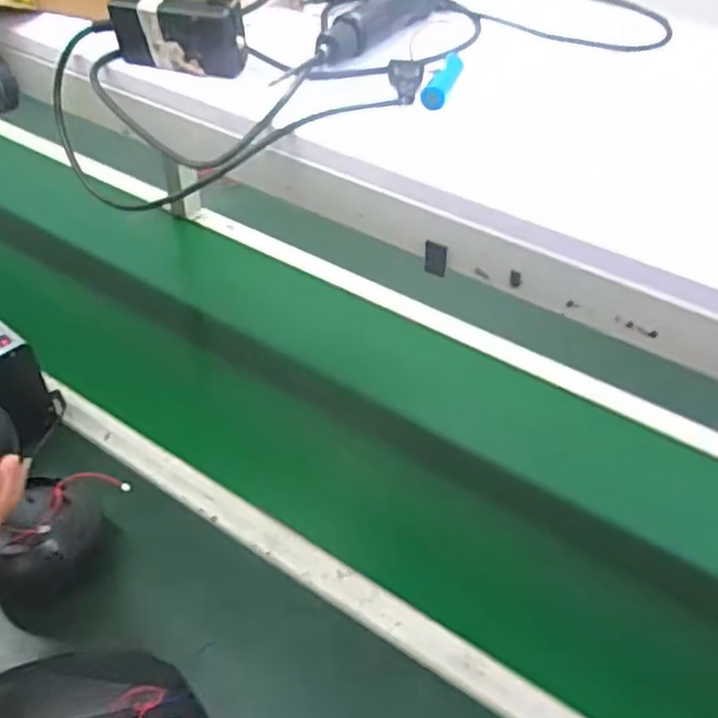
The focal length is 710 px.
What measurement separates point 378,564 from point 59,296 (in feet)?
2.434

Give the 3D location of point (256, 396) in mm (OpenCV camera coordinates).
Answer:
(-189, 69, 1311)

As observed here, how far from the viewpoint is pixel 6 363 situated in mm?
826

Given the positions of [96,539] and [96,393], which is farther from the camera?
[96,393]

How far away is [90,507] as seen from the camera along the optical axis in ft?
2.492

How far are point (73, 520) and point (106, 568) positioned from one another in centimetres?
6.9

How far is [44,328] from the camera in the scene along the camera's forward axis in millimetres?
1226

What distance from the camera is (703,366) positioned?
1.293 ft

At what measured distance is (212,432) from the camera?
1326 millimetres

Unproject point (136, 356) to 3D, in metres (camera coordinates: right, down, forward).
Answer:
(-0.400, -0.004, 1.280)

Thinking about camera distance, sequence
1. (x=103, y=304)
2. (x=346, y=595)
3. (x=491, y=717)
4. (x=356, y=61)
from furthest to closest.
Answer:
(x=103, y=304)
(x=346, y=595)
(x=491, y=717)
(x=356, y=61)

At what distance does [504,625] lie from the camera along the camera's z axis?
1212 mm

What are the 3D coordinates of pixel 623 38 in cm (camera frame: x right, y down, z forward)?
(24.0, -29.1, 63.1)

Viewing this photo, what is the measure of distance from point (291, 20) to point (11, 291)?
0.796 meters

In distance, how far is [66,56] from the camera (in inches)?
22.13

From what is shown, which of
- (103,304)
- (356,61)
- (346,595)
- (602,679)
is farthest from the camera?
(103,304)

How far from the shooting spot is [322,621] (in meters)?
0.751

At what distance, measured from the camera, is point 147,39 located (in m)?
0.525

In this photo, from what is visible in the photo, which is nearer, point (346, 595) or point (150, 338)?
point (346, 595)

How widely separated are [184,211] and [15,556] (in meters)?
0.720

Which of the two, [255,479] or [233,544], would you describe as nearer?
[233,544]

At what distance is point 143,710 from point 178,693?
0.052 metres

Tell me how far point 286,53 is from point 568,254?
13.80 inches
